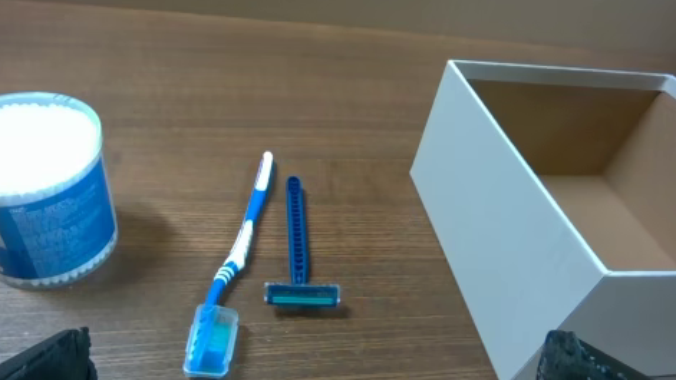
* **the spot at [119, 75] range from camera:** 17 inches.
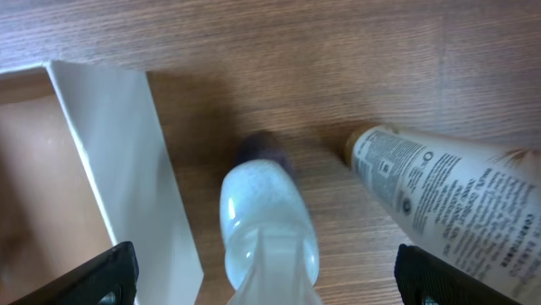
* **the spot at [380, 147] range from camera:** 7 inches.
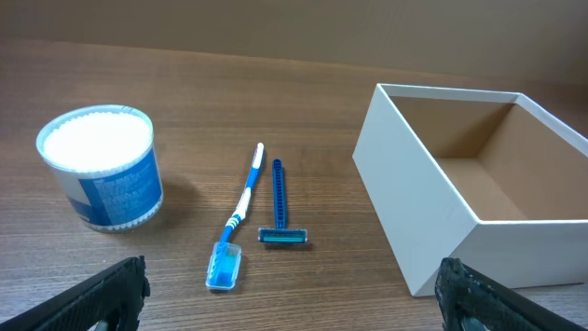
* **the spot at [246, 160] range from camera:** 14 inches.
